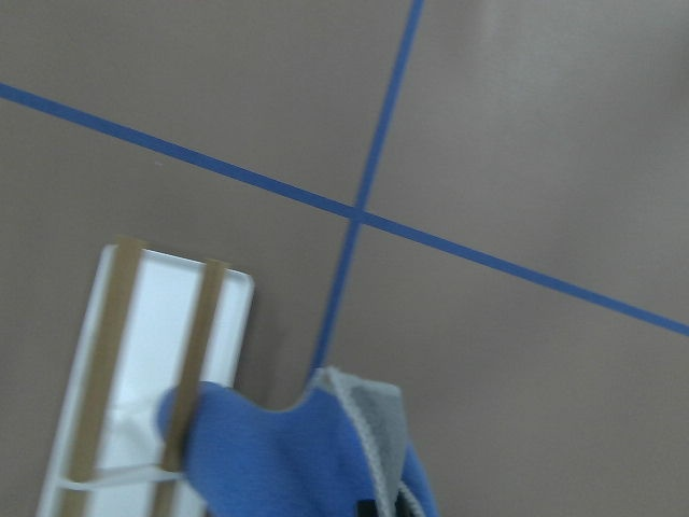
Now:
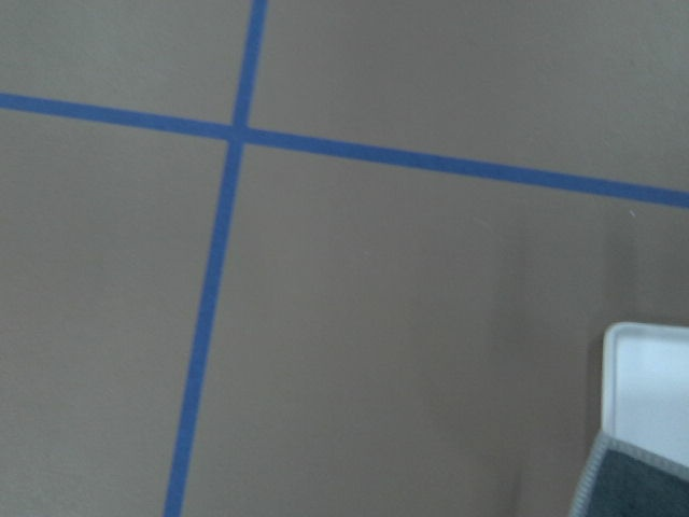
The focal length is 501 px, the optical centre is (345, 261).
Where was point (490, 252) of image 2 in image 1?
[33, 172]
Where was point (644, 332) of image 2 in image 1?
[148, 256]
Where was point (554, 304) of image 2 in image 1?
[80, 223]
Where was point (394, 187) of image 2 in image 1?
out of view
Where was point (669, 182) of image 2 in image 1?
[200, 146]
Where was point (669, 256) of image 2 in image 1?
[185, 203]
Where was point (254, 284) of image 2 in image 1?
out of view
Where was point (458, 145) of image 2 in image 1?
[25, 78]
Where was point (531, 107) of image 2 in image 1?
[98, 60]
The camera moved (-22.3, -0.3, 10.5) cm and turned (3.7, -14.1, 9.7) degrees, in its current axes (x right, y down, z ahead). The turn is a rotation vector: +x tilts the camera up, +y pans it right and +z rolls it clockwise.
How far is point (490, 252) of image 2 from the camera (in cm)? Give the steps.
Same point in image 1: (33, 172)
Lens distortion: small
With the camera's turn undone = (33, 172) rotated by (-3.7, 14.1, -9.7) degrees = (178, 251)
Shift in x = 178 - 490 = -312 px
Pixels from centre = 178 - 345 = -167 px
Depth = (focal length * move right - pixels from centre * move ahead) / shift = (501 * (-22.3) - (-167) * 10.5) / (-312) = (-11172.3 - (-1753.5)) / (-312) = -9418.8 / (-312) = 30.2 cm
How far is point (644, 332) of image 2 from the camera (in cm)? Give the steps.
Same point in image 1: (148, 256)
Lens distortion: small
With the camera's turn undone = (148, 256) rotated by (-3.7, 14.1, -9.7) degrees = (284, 309)
Shift in x = 284 - 644 = -360 px
Pixels from centre = 284 - 345 = -61 px
Depth = (focal length * move right - pixels from centre * move ahead) / shift = (501 * (-22.3) - (-61) * 10.5) / (-360) = (-11172.3 - (-640.5)) / (-360) = -10531.8 / (-360) = 29.3 cm
